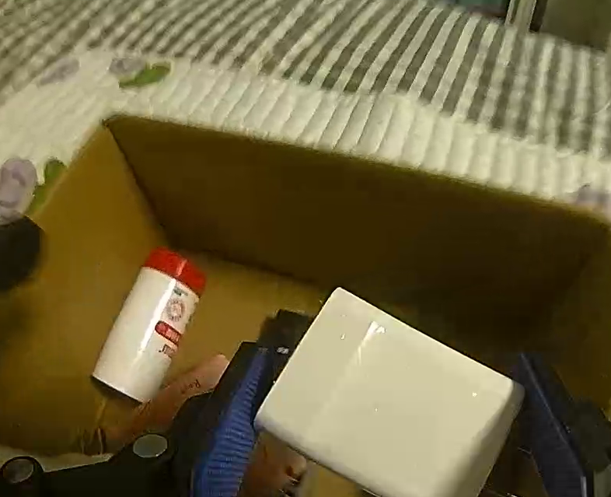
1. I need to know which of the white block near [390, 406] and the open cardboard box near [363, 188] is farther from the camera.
the open cardboard box
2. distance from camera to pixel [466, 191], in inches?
6.2 inches
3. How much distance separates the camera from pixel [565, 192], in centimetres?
26.6 centimetres
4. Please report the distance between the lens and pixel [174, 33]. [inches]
15.6 inches
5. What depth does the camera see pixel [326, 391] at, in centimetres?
10.3 centimetres
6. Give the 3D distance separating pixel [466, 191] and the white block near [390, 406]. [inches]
3.4 inches
